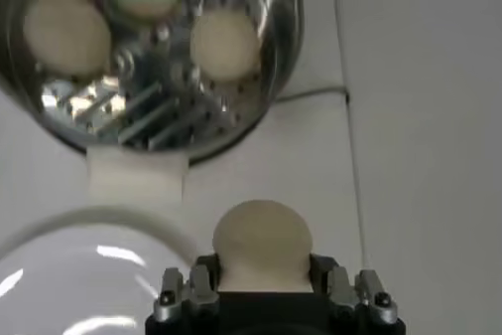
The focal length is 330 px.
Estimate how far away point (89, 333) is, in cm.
42.0
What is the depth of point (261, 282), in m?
0.211
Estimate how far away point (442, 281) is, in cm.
50.4
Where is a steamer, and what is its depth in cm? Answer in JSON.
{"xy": [255, 89], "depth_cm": 36.7}
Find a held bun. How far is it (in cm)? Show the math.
Location: (262, 239)
Edges: (213, 246), (312, 246)
Apparent span = 312 − 213 = 99 px
Actual span ≈ 6.9 cm
Depth = focal length × actual span / apparent span = 330 × 6.9 / 99 = 23.0 cm
